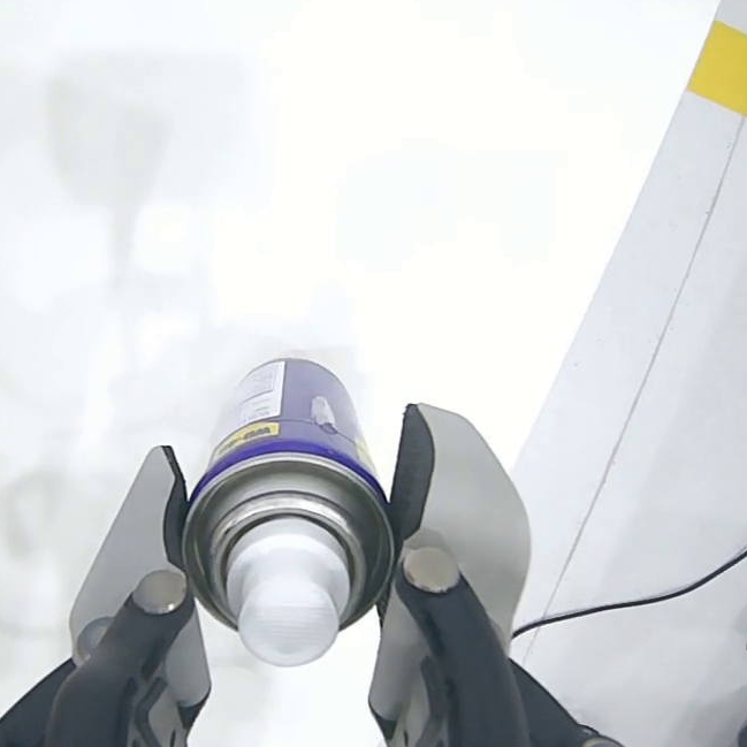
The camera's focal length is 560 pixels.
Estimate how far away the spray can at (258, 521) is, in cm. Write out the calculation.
Real size ≈ 3.7 cm
Edge pixels: (184, 547), (378, 481)
Apparent size = √((378 - 184)² + (547 - 481)²) = 205 px
Depth = focal length · real size / apparent size = 560 · 3.7 / 205 = 10.1 cm
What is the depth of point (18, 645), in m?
0.24
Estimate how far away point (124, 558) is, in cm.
9.7
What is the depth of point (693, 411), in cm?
83.4
